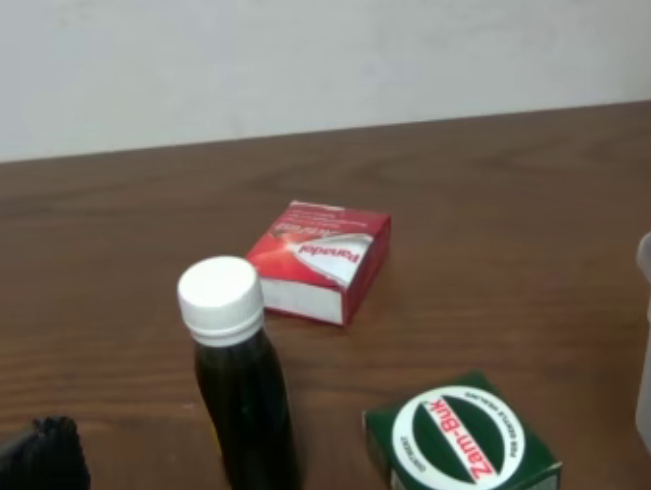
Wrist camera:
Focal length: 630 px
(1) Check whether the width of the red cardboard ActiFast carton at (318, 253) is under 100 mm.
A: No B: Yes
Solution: B
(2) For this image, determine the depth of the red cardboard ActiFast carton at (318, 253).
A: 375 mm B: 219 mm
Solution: A
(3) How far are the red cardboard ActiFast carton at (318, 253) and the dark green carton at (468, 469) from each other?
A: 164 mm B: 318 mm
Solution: A
